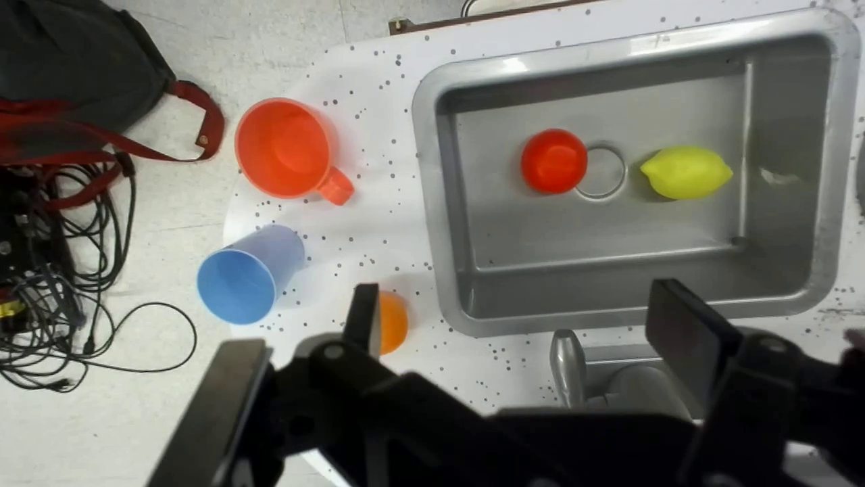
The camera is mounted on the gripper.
Tell me how far into the scene the orange ball at [394, 323] sits, measured from the camera.
[A] 0.114 m
[B] 0.327 m
[C] 0.230 m
[D] 0.162 m
=> B
will need to grip the lemon at [686, 172], how wide is it
[A] 0.019 m
[B] 0.035 m
=> B
Which is closer to the camera if you compare the drain at [603, 172] and the blue cup at [279, 249]?
[A] the blue cup
[B] the drain
=> A
